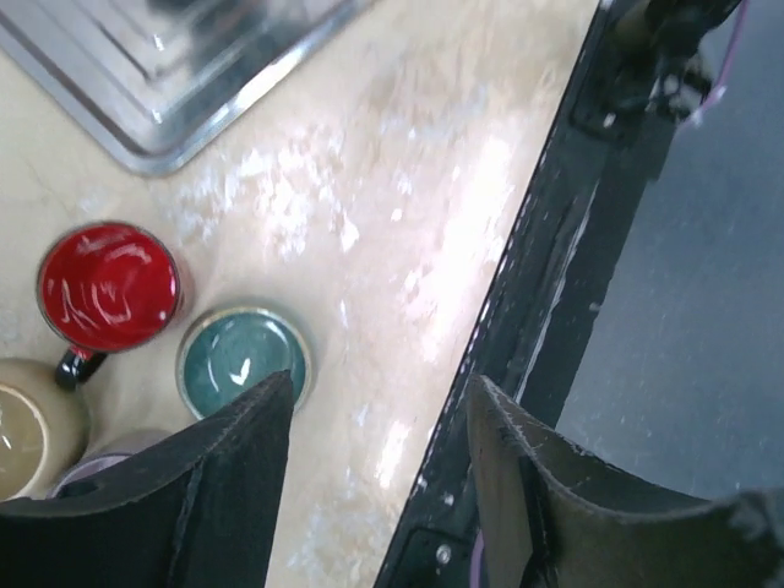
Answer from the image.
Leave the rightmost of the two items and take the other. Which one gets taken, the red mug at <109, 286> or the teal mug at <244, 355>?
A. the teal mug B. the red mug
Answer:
B
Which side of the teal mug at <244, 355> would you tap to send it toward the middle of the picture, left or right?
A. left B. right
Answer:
A
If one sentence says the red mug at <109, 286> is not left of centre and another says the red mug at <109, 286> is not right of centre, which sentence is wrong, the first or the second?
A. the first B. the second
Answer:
A
